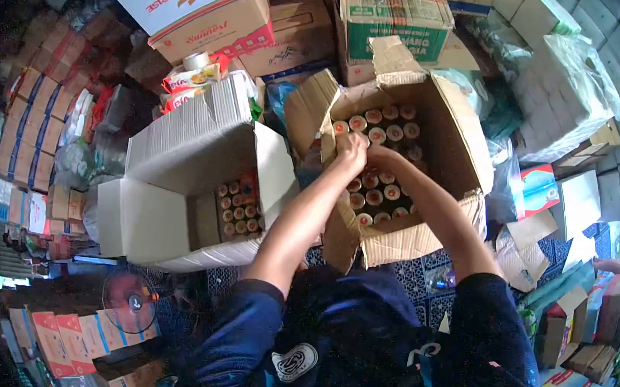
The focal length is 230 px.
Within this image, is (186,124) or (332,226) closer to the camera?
(332,226)

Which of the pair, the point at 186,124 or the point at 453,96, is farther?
the point at 186,124

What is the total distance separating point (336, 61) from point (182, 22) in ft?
2.154

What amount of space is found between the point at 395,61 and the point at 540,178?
3.805 feet

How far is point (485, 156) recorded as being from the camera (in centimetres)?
45.6

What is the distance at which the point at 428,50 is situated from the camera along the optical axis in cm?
65.1

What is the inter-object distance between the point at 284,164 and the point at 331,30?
0.688 metres

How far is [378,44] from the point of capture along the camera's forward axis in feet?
1.642

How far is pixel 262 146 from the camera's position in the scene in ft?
1.667

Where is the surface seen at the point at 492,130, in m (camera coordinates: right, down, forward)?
(0.888, -0.306, 0.854)

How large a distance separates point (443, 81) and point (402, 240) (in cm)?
40.8

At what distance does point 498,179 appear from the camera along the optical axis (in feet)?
3.420

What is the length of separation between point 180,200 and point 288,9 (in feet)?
3.101

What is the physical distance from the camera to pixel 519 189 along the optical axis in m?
0.945

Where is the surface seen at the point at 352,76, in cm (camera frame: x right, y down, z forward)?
(17.1, -48.6, 87.0)

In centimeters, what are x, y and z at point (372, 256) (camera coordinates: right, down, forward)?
(12.8, 13.1, 46.0)

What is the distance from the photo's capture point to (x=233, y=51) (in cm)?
73.8

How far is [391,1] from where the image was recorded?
556mm

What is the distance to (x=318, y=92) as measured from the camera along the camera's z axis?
0.506m

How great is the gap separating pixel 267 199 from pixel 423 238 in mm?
336
